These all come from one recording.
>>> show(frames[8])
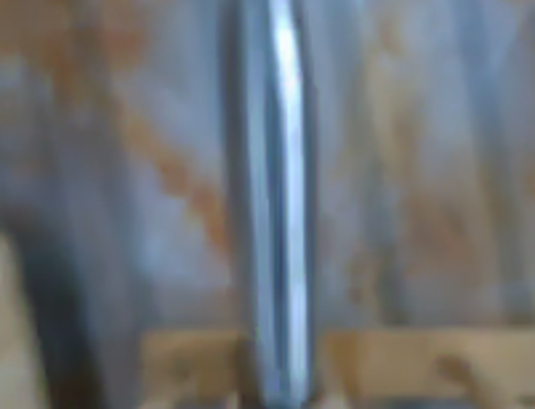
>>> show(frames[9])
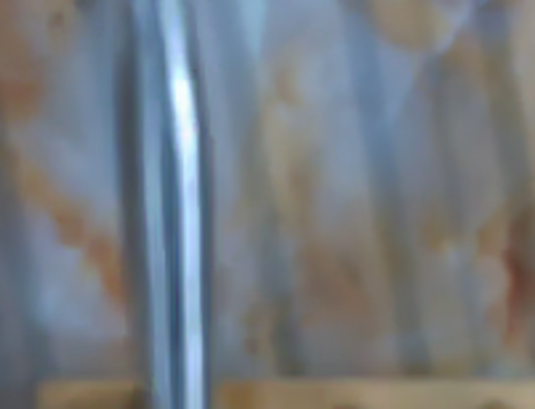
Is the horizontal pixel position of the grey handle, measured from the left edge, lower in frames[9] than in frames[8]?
yes
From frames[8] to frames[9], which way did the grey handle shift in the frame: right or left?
left
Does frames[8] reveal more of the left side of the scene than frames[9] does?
yes
